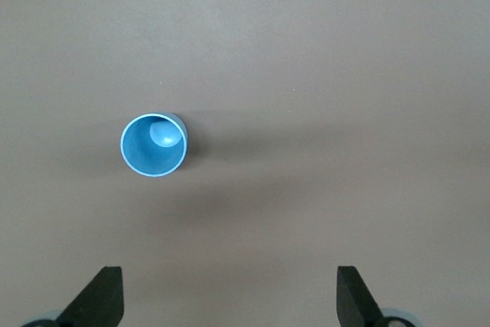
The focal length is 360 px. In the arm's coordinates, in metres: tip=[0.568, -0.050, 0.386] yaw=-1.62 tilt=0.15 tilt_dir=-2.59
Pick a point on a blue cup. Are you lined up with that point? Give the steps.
Blue cup: pixel (154, 138)
Going straight down, the gripper lands at: (225, 125)
Error right in the image: about -0.103 m
Error up in the image: about -0.013 m
Image right, in the arm's axes = (cos(yaw), sin(yaw)) = (cos(-1.62), sin(-1.62)) = (-0.049, -0.999)
Image up, in the arm's axes = (-sin(yaw), cos(yaw)) = (0.999, -0.049)
Move = error right * image right + error up * image up = -0.103 * (-0.049, -0.999) + (-0.013) * (0.999, -0.049) = (-0.008, 0.104) m
Goal = tip + move = (0.568, -0.050) + (-0.008, 0.104) = (0.560, 0.054) m
Distance to move = sqrt((-0.008)^2 + 0.104^2) = 0.104 m
Lined up (within 0.02 m)? 0.104 >= 0.02, so no
